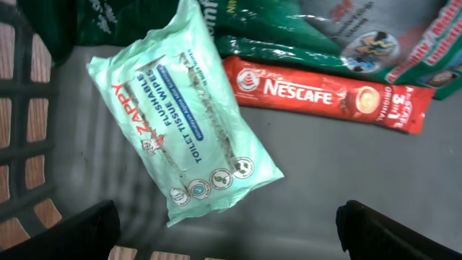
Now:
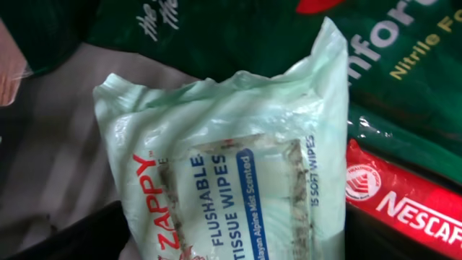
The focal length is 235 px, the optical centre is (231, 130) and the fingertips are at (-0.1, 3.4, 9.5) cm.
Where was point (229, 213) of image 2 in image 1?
[166, 102]
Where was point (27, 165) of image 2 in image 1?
[63, 123]
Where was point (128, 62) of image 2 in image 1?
[102, 50]
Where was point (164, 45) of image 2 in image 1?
[116, 34]
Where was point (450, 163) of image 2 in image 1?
[294, 53]
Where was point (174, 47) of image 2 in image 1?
[120, 33]
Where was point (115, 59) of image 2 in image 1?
[94, 50]
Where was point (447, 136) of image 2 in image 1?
[280, 37]
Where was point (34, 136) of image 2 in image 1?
[62, 104]
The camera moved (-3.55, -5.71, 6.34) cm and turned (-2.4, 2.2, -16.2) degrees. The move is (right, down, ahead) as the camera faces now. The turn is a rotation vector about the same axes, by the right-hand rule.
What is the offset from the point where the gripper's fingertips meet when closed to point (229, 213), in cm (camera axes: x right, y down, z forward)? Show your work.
In image 1: (166, 102)
Lens distortion: small
With the camera's turn undone = (166, 102) rotated by (2.4, -2.2, 16.2) degrees = (168, 73)
Shift in y = 73 - 213 = -140 px
Pixels from centre = 73 - 130 = -57 px
Depth = (focal length · move down - pixels from centre · move ahead) / shift = (235 · (-5.71) - (-57) · 6.34) / (-140) = (-1341.85 - (-361.38)) / (-140) = -980.47 / (-140) = 7.0 cm
Right of the camera = (x - centre x) · depth / focal length = (229 - 231) · 7.0 / 235 = -0.1 cm
Down from the camera = (y - centre y) · depth / focal length = (213 - 130) · 7.0 / 235 = 2.5 cm
From the fingertips = (right, down, depth) - fingertips = (-0.1, 2.5, 7.0) - (-0.1, 3.4, 9.5) = (0.0, -0.9, -2.5) cm
Between the fingers? no
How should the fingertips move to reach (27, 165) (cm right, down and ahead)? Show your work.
In image 1: (63, 123)
Lens distortion: small
With the camera's turn undone = (63, 123) rotated by (2.4, -2.2, 16.2) degrees = (58, 63)
Shift in y = 63 - 165 = -102 px
Pixels from centre = 63 - 130 = -67 px
Depth = (focal length · move down - pixels from centre · move ahead) / shift = (235 · (-5.71) - (-67) · 6.34) / (-102) = (-1341.85 - (-424.78)) / (-102) = -917.07 / (-102) = 9.0 cm
Right of the camera = (x - centre x) · depth / focal length = (27 - 231) · 9.0 / 235 = -7.8 cm
Down from the camera = (y - centre y) · depth / focal length = (165 - 130) · 9.0 / 235 = 1.3 cm
From the fingertips = (right, down, depth) - fingertips = (-7.8, 1.3, 9.0) - (-0.1, 3.4, 9.5) = (-7.7, -2.1, -0.5) cm
Between the fingers? no
